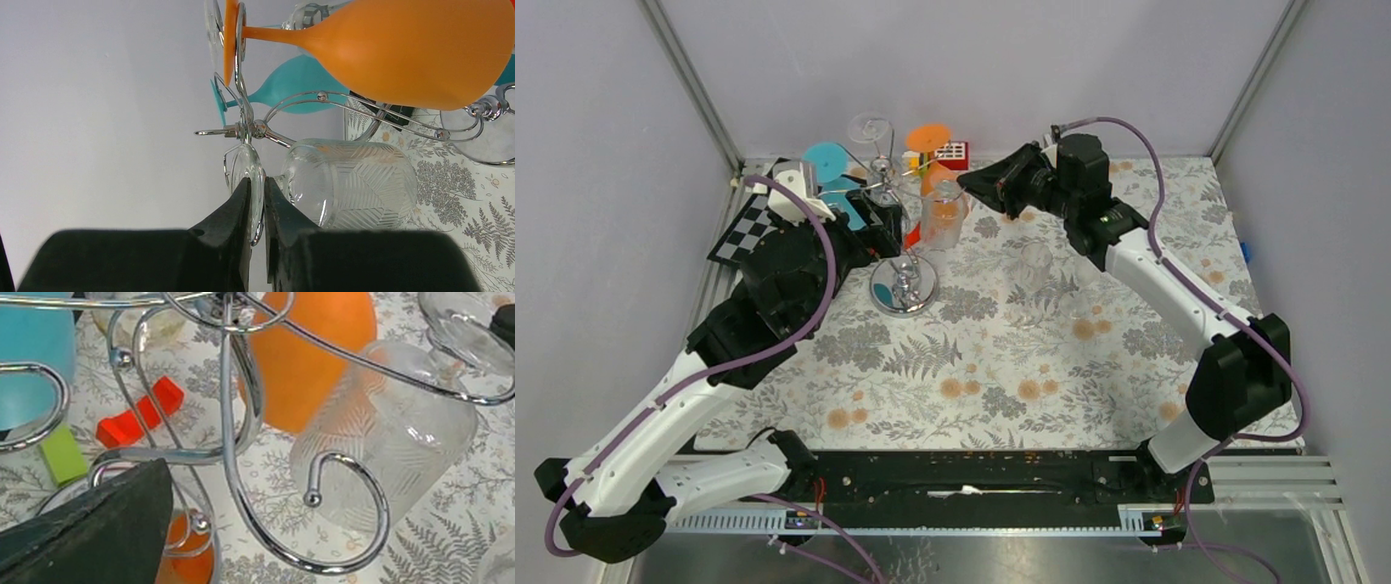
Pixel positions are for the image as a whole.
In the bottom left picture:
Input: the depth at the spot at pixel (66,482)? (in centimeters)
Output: 53.8 centimeters
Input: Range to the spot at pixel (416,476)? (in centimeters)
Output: 29.8 centimeters
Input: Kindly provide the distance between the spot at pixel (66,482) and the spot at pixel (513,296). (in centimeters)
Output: 62.0 centimeters
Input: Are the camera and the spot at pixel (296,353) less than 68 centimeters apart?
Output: yep
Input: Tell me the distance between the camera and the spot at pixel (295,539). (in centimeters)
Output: 57.4 centimeters
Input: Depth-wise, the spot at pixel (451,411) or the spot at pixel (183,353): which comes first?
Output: the spot at pixel (451,411)
